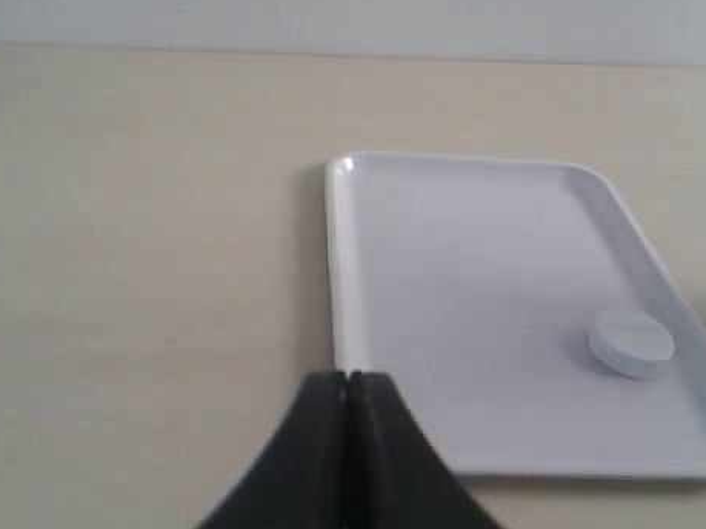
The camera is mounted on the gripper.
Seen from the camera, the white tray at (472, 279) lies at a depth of 17 inches.
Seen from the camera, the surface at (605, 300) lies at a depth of 16 inches.
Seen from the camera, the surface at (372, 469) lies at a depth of 3 inches.
